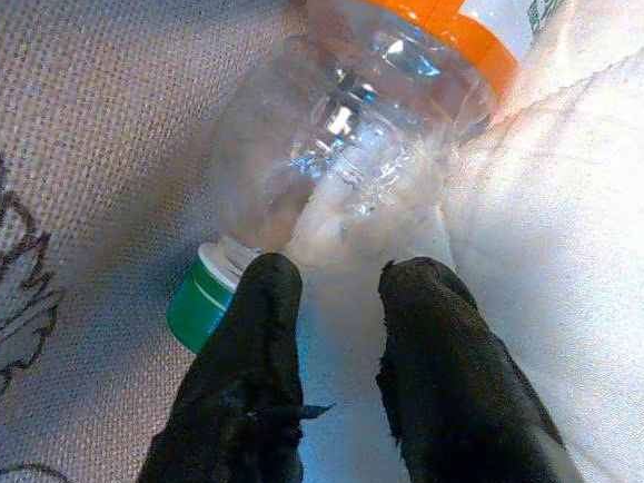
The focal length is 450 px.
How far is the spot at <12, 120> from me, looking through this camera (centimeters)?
7.5

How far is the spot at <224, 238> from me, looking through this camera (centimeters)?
11.2

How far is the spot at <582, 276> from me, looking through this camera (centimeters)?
8.9

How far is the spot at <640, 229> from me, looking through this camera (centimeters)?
8.8

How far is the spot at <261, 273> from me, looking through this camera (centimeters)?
8.8

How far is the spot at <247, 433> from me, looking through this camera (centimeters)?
6.2

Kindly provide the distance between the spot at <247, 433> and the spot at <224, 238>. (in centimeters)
5.9

